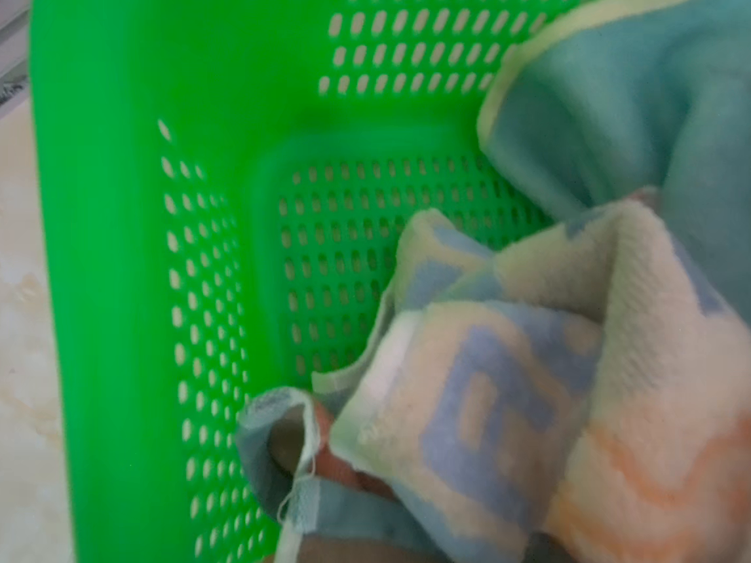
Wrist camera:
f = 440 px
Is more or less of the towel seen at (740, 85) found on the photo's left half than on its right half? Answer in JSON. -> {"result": "less"}
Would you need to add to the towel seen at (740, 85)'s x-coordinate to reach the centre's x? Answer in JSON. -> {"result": "no"}
